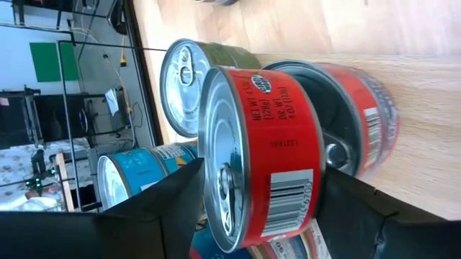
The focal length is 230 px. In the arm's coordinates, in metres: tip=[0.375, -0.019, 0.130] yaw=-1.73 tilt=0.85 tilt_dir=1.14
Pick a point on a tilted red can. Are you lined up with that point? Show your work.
Tilted red can: pixel (280, 129)
Going straight down, the gripper lands at: (254, 172)
Gap right in the image: about 0.022 m
Gap up in the image: about 0.024 m
Image right, in the arm's axes = (cos(yaw), sin(yaw)) = (cos(-1.73), sin(-1.73)) = (-0.159, -0.987)
Image up, in the arm's axes = (-sin(yaw), cos(yaw)) = (0.987, -0.159)
Move = gap right * image right + gap up * image up = 0.022 * (-0.159, -0.987) + 0.024 * (0.987, -0.159) = (0.020, -0.026) m
New position = tip + move = (0.375, -0.019) + (0.020, -0.026) = (0.395, -0.045) m
Length of the move = sqrt(0.020^2 + (-0.026)^2) = 0.033 m
Lined up (within 0.02 m)? 0.033 >= 0.02, so no
